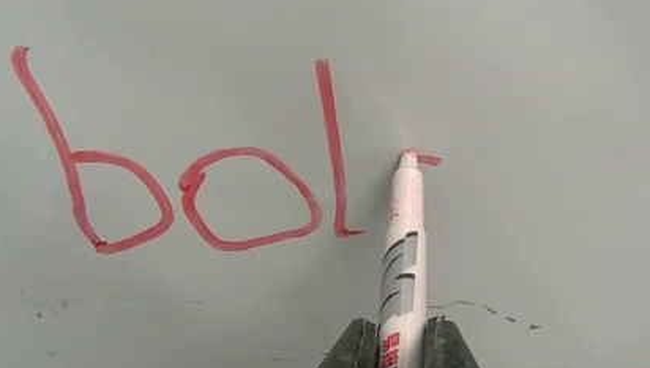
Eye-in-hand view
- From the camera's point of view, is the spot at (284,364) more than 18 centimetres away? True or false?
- True.
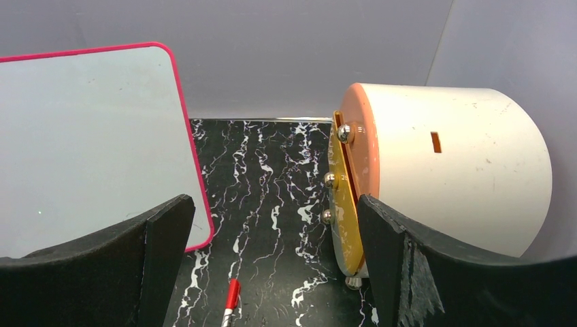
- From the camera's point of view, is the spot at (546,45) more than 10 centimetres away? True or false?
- True.
